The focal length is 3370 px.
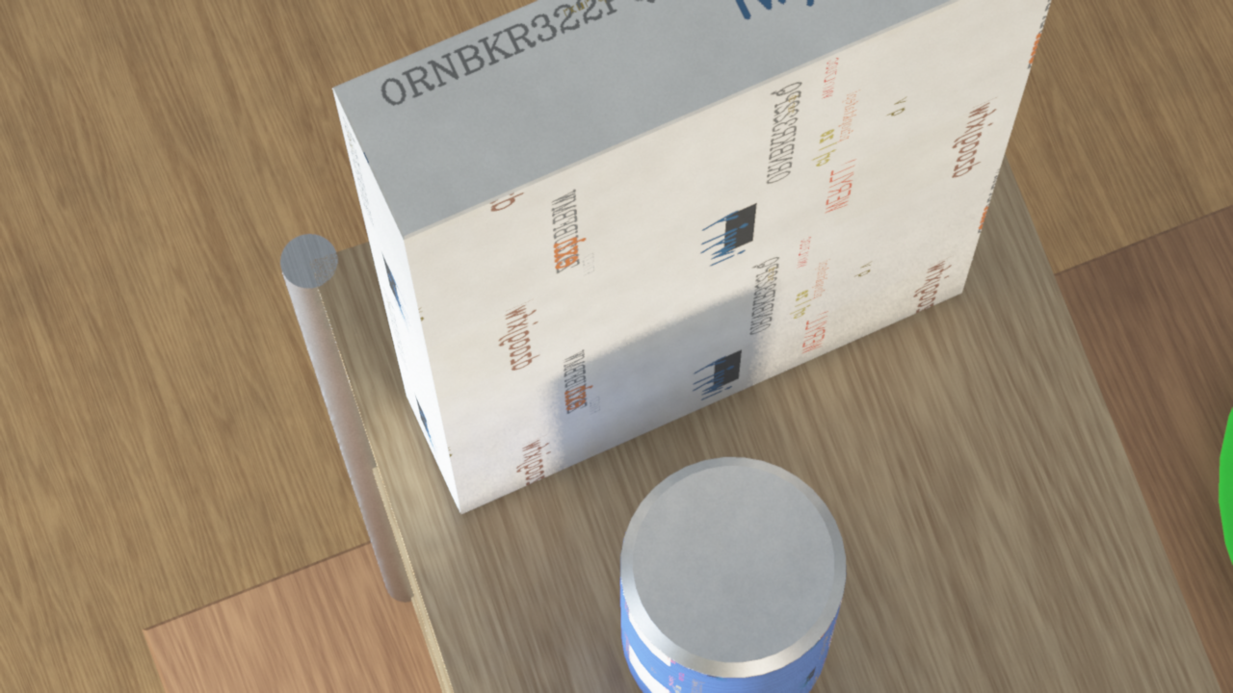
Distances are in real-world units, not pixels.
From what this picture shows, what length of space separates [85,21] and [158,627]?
1114mm

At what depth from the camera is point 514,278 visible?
0.991 metres

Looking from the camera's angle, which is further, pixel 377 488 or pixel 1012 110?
pixel 377 488

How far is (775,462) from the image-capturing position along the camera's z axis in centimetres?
122.3

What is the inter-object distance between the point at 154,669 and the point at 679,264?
5.376ft

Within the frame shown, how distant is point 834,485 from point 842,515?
0.037 ft

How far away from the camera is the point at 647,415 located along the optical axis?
3.949 feet

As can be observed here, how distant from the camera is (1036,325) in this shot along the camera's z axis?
1.237m

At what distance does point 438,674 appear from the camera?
68.60 inches

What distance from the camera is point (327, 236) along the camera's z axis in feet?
8.929

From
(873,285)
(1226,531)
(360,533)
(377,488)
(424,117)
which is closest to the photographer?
(424,117)

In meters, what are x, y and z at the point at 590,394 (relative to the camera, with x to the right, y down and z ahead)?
(-0.009, 0.016, 1.144)

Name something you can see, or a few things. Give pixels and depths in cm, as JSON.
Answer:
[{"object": "can", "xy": [730, 581], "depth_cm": 109.7}]

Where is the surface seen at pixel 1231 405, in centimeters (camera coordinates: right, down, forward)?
(32.7, 3.2, 179.3)

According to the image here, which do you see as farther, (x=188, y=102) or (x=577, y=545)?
(x=188, y=102)

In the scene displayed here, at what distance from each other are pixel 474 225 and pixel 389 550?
0.731 meters

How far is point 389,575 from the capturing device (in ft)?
5.591

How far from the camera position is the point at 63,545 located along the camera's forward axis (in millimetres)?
2649
